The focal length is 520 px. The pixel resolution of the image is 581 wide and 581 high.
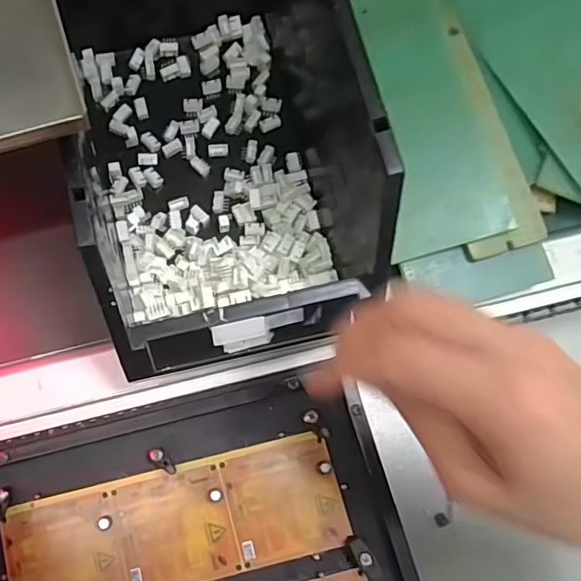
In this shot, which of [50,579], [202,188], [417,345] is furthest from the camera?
[202,188]

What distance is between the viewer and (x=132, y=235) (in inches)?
13.20

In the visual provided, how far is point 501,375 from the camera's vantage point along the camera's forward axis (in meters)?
0.196

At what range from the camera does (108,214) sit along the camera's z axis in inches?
13.31

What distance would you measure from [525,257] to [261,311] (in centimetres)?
18.5

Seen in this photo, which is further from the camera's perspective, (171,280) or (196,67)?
(196,67)

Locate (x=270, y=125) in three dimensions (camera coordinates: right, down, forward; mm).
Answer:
(-18, -114, 375)

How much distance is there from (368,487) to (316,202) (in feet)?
0.610

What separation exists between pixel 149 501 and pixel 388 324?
0.197 meters

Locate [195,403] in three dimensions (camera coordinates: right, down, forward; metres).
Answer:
(-0.065, 0.076, 0.334)

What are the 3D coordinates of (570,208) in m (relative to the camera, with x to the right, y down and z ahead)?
(0.185, -0.054, 0.416)

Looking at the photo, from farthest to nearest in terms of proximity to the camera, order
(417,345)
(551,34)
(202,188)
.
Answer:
(551,34) > (202,188) > (417,345)

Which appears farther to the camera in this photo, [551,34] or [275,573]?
[551,34]

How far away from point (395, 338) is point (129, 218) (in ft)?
0.665

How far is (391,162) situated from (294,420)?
0.167 meters

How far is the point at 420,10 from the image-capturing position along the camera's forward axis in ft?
1.249

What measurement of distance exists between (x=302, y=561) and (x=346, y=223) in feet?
0.704

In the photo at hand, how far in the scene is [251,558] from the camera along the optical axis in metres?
0.311

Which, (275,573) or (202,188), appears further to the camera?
(202,188)

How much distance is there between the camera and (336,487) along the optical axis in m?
0.332

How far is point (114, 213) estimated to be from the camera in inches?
13.43

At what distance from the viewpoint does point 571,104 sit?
0.409 metres

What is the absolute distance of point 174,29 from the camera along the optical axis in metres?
0.375
